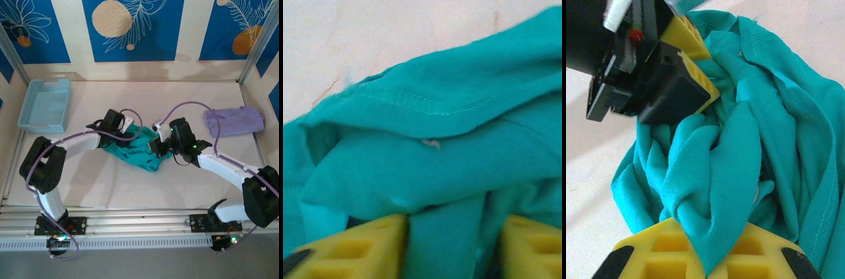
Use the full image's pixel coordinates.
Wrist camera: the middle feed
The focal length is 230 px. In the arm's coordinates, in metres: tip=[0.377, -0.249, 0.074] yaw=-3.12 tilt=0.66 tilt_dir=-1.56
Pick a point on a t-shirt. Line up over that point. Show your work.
T-shirt: pixel (465, 116)
Going straight down, the gripper lands at: (451, 224)
Error right in the image: about 0.005 m
Error up in the image: about 0.038 m
Image right, in the arm's axes = (cos(yaw), sin(yaw)) = (cos(-3.12), sin(-3.12)) = (-1.000, -0.022)
Image up, in the arm's axes = (-sin(yaw), cos(yaw)) = (0.022, -1.000)
Move = error right * image right + error up * image up = 0.005 * (-1.000, -0.022) + 0.038 * (0.022, -1.000) = (-0.004, -0.038) m
New position = tip + move = (0.377, -0.249) + (-0.004, -0.038) = (0.373, -0.287) m
Distance to move = sqrt((-0.004)^2 + (-0.038)^2) = 0.038 m
Lined up already (within 0.02 m)? 0.038 >= 0.02, so no
